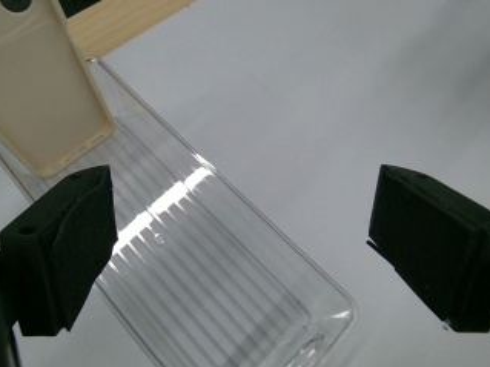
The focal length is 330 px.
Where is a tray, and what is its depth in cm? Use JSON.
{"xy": [223, 300], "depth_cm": 25.0}
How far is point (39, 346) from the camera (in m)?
0.231
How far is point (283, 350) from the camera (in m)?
0.237
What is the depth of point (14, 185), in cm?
28.1
